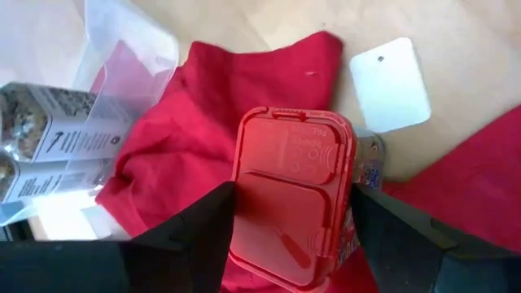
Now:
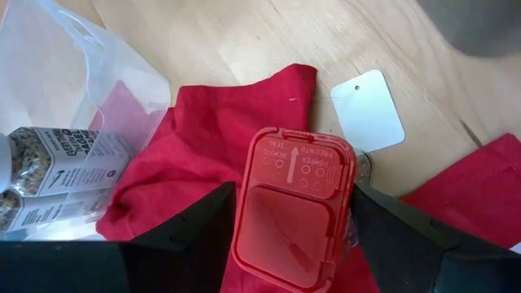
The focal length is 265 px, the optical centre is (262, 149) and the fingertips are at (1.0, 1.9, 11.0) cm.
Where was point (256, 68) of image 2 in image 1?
[281, 27]
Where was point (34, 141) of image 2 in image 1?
[27, 97]
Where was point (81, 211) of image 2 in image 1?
[83, 183]
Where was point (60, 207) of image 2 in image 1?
[60, 178]
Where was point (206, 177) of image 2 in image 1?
[214, 151]
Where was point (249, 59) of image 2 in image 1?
[273, 16]
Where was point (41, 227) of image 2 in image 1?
[41, 200]
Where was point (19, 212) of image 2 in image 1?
[14, 180]
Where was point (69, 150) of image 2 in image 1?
[68, 110]
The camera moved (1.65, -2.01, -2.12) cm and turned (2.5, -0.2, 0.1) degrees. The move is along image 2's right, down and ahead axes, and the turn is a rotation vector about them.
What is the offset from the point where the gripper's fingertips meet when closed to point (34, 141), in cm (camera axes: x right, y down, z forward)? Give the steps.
Match in image 1: (27, 97)
Lens distortion: small
With the camera's turn undone = (27, 97) rotated by (-2.5, 0.2, -0.1) degrees = (30, 109)
Shift in y = 109 − 141 = -32 px
Pixels from centre = 109 − 149 = -40 px
Depth = (focal length × move down − pixels from centre × move ahead) ÷ shift = (265 × (-2.01) − (-40) × (-2.12)) ÷ (-32) = (-532.65 − 84.8) ÷ (-32) = -617.45 ÷ (-32) = 19.3 cm
Right of the camera ≈ -16.9 cm
Down from the camera ≈ -0.6 cm
Offset = (right, down, depth) − fingertips = (-16.9, -0.6, 19.3) − (1.0, 1.9, 11.0) = (-17.9, -2.5, 8.3) cm
Is that point where the fingertips would close? no
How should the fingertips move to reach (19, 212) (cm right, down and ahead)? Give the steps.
Match in image 1: (14, 180)
Lens distortion: small
With the camera's turn undone = (14, 180) rotated by (-2.5, 0.2, -0.1) degrees = (14, 192)
Shift in y = 192 − 212 = -20 px
Pixels from centre = 192 − 149 = 43 px
Depth = (focal length × move down − pixels from centre × move ahead) ÷ shift = (265 × (-2.01) − 43 × (-2.12)) ÷ (-20) = (-532.65 − (-91.16)) ÷ (-20) = -441.49 ÷ (-20) = 22.1 cm
Right of the camera ≈ -20.6 cm
Down from the camera ≈ 5.3 cm
Offset = (right, down, depth) − fingertips = (-20.6, 5.3, 22.1) − (1.0, 1.9, 11.0) = (-21.6, 3.4, 11.1) cm
Is that point where the fingertips would close? no
